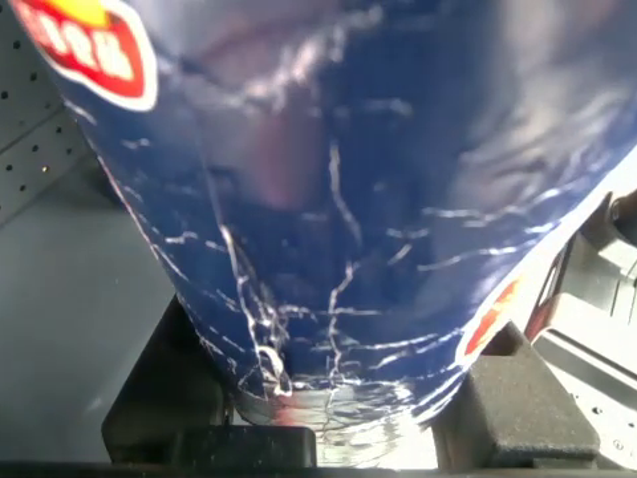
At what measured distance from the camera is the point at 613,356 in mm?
347

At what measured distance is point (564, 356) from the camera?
13.96 inches

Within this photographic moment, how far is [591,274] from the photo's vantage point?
15.89 inches

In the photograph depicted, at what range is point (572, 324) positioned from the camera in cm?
35.8

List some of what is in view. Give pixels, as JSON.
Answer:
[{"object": "can", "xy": [369, 227]}]

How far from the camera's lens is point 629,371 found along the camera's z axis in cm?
34.2
